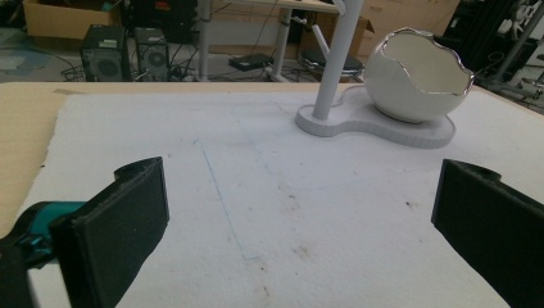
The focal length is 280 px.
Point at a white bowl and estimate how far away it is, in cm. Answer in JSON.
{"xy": [422, 60], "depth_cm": 40.8}
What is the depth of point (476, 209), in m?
0.073
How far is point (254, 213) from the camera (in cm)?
22.3
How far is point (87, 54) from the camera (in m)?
1.233
